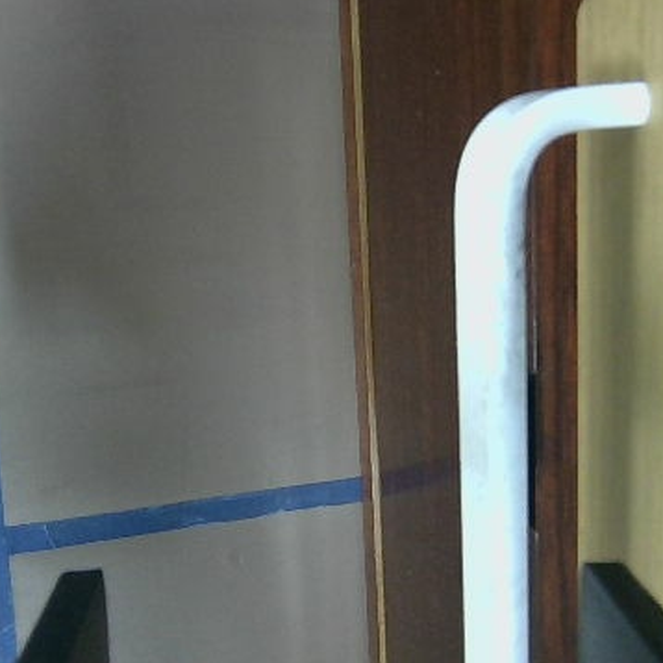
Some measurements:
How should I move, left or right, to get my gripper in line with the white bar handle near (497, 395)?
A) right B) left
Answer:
A) right
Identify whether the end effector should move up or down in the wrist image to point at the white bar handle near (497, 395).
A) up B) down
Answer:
A) up
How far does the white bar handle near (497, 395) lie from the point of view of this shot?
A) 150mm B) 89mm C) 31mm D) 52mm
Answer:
A) 150mm
